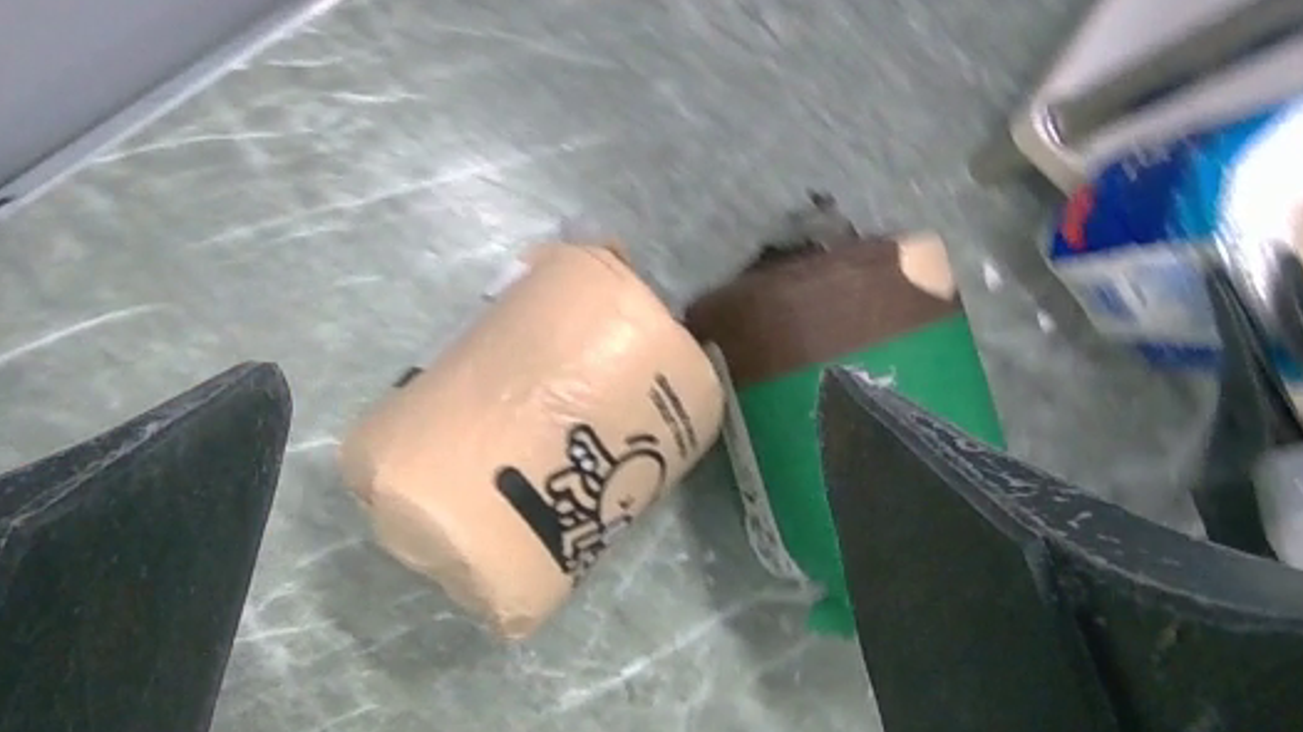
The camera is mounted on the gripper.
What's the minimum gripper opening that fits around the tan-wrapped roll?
3.5 in or so.

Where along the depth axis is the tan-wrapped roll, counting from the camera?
About 13.0 in.

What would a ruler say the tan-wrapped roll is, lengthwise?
My estimate is 4.9 in.

